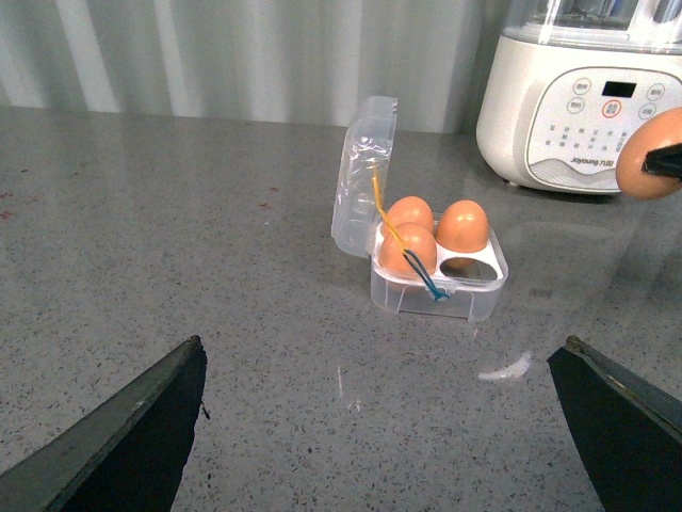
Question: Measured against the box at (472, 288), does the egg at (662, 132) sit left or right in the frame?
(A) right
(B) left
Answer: (A) right

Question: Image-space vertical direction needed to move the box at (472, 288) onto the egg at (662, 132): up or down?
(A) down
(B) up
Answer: (B) up

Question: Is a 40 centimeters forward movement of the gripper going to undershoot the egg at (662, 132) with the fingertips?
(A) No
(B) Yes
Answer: (A) No

